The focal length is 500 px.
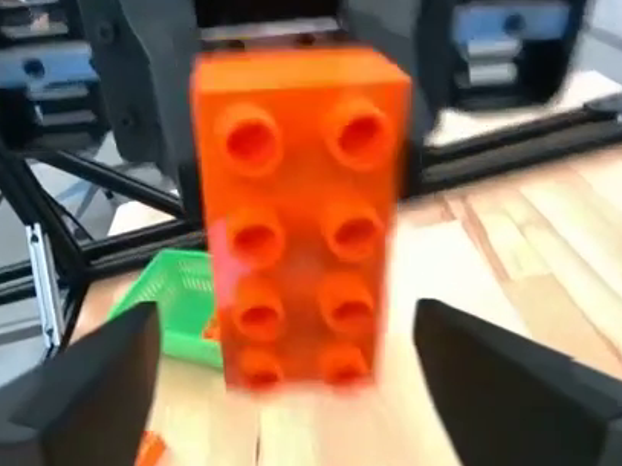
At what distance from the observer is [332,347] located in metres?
0.10

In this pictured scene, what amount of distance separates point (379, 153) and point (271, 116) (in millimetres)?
18

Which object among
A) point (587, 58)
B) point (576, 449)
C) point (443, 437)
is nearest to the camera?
point (576, 449)

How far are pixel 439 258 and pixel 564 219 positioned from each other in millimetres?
130

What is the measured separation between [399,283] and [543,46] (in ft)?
1.17

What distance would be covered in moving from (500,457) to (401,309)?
40.4cm

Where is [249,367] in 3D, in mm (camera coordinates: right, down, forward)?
(-12, 27, 98)

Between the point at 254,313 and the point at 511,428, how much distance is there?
0.05 m

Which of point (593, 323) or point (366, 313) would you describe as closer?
point (366, 313)

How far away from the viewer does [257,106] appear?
7.4 centimetres

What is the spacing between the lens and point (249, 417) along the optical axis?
42.0 centimetres

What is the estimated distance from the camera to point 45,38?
0.14m

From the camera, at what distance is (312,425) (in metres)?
0.40

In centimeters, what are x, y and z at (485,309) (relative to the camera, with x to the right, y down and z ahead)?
(15.3, 6.8, 46.1)

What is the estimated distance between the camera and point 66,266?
2.002 feet

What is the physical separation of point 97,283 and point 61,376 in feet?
2.02

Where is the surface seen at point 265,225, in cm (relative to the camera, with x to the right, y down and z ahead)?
(-0.8, -0.1, 8.2)

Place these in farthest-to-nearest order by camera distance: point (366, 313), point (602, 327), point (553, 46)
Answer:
point (602, 327)
point (553, 46)
point (366, 313)

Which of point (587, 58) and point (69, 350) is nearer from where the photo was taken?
point (69, 350)

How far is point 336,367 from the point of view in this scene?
0.325ft

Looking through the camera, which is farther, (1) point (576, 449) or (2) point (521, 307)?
(2) point (521, 307)

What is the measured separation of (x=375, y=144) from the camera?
79mm

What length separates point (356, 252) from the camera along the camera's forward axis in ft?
0.28
